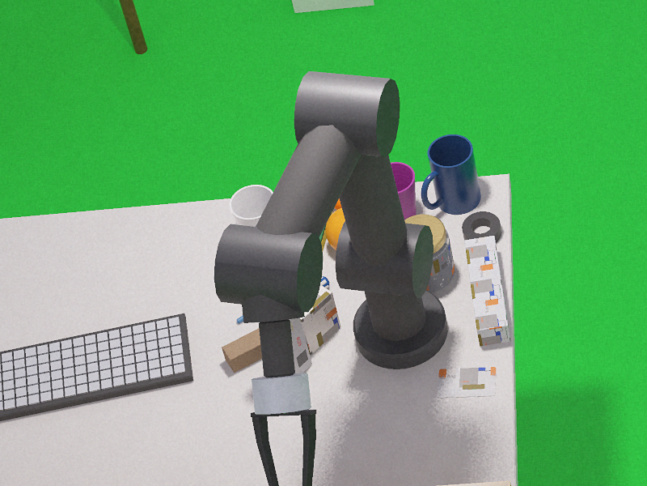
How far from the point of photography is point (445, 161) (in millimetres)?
3895

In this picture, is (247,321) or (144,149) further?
(144,149)

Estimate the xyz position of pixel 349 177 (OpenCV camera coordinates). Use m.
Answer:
(0.036, -0.090, 3.416)

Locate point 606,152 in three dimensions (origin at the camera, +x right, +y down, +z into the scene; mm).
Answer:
(554, -177, 4826)

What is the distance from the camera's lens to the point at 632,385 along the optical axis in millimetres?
4441

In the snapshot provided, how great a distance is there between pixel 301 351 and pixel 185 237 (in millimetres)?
360

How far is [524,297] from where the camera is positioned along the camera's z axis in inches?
181.81

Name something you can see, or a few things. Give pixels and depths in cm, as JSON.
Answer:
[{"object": "box", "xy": [320, 320], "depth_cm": 372.8}]

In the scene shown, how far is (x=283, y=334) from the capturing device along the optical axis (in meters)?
3.30

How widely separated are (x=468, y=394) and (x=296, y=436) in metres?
0.26

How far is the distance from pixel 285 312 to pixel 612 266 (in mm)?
1474

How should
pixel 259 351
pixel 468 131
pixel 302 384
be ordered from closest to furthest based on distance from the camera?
pixel 302 384 → pixel 259 351 → pixel 468 131

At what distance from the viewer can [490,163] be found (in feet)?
15.94

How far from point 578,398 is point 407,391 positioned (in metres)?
0.84

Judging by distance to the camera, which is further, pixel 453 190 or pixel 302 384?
pixel 453 190

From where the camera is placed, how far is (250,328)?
380.8 cm

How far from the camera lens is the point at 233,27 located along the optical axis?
524.3cm

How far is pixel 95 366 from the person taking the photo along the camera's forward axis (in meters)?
3.79
